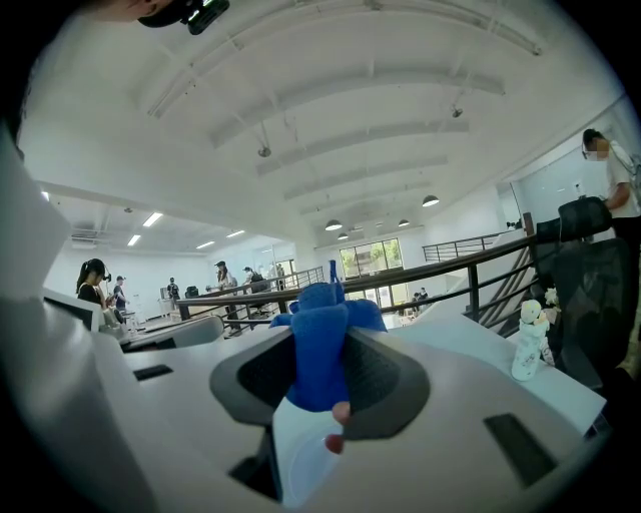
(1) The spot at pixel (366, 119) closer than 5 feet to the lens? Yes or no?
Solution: No
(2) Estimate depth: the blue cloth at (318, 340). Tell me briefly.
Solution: 0.3 feet from the camera.
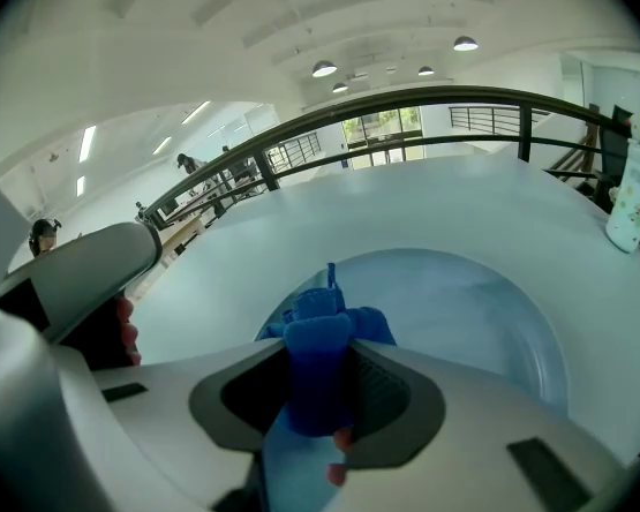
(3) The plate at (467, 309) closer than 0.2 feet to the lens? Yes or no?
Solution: No
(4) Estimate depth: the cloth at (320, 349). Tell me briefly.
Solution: 0.3 feet from the camera.
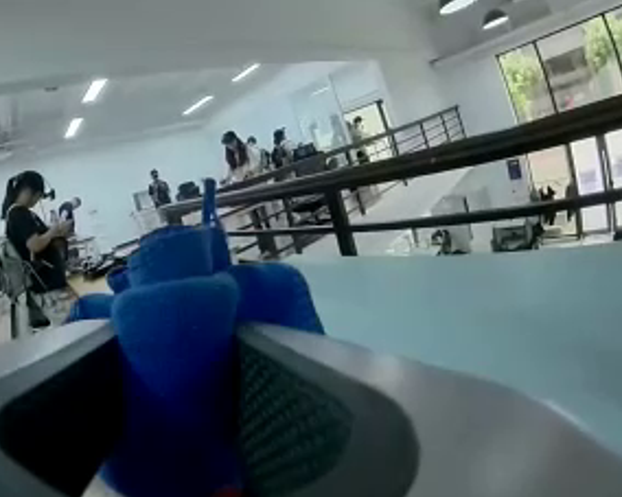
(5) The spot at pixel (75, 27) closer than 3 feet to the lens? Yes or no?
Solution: No
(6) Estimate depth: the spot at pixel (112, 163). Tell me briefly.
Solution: 16.6 feet from the camera.
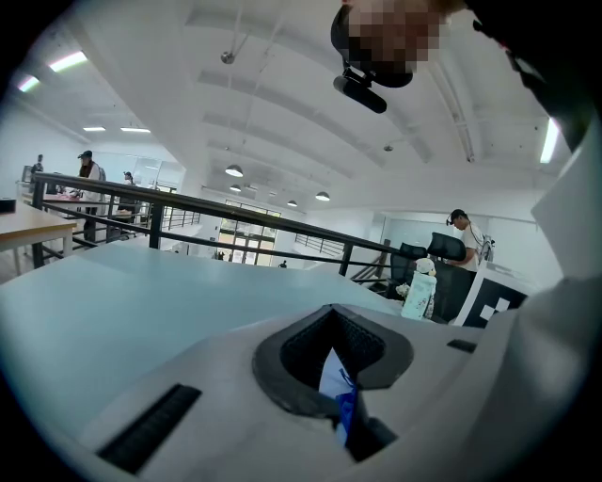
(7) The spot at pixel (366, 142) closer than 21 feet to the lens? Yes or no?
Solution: Yes
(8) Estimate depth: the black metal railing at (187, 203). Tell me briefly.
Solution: 2.1 feet from the camera.
